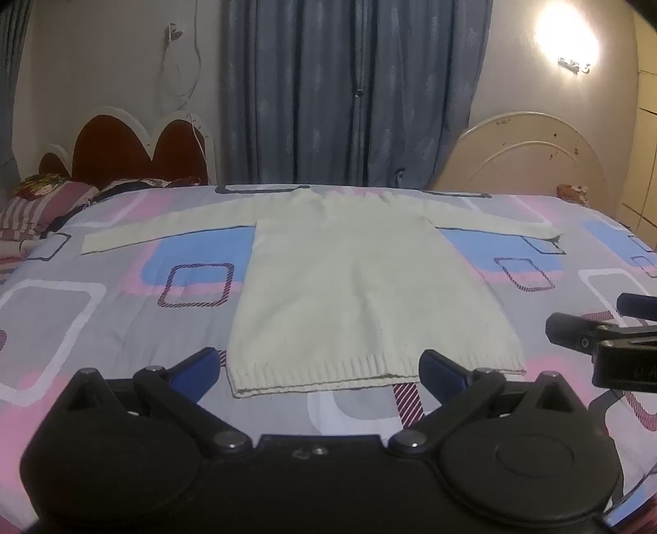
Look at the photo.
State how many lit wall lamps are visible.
There is one lit wall lamp.
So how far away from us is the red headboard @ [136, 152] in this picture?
56.7 inches.
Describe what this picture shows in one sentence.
A cream long-sleeved sweater lies spread out on a bed with a patterned cover, with black gripper parts in the foreground and grey-blue curtains behind.
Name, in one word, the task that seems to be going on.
Folding
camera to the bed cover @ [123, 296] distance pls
15.6 inches.
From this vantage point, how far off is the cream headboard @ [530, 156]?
61.1 inches.
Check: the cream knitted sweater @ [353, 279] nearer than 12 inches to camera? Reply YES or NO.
NO.
